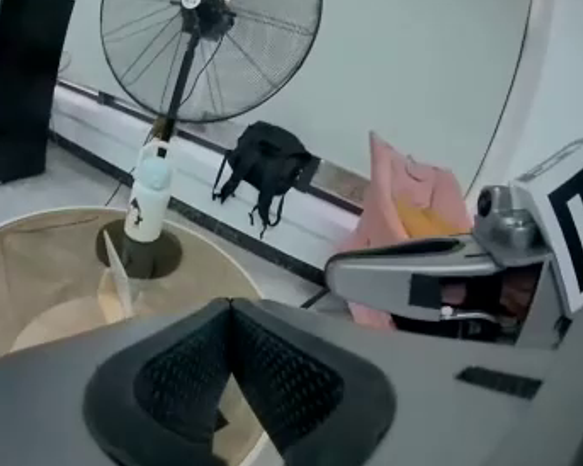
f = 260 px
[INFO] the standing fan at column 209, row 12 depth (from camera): 2.0 ft
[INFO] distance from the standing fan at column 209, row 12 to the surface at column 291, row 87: 2.4 ft
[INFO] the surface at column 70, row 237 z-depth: 1.6 ft
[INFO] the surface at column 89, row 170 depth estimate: 4.5 ft
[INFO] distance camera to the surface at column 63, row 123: 4.3 ft
